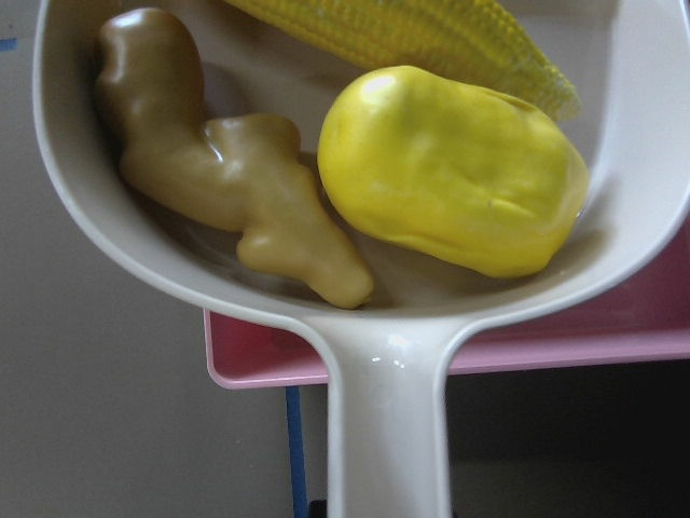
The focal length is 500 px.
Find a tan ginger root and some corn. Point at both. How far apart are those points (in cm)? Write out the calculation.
Tan ginger root: pixel (229, 173), depth ~ 16.2 cm
Corn: pixel (470, 42), depth ~ 16.6 cm
Offset across the image ~ 9.0 cm
Depth offset = 16.6 - 16.2 = 0.4 cm
Straight-line distance = sqrt(offset across the image**2 + depth offset**2) = sqrt(9.0**2 + 0.4**2) = 9.0 cm
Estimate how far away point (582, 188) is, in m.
0.165
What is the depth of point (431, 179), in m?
0.146
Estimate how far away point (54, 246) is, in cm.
39.0
